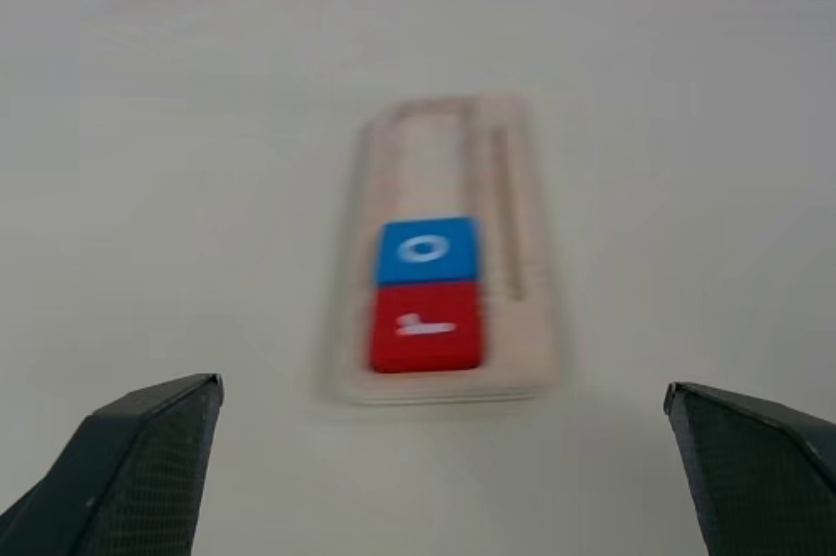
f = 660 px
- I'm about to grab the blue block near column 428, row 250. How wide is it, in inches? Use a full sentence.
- The span of the blue block near column 428, row 250 from edge to edge is 1.2 inches.
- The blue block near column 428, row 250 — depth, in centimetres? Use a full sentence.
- The distance between the lens and the blue block near column 428, row 250 is 20.6 centimetres.
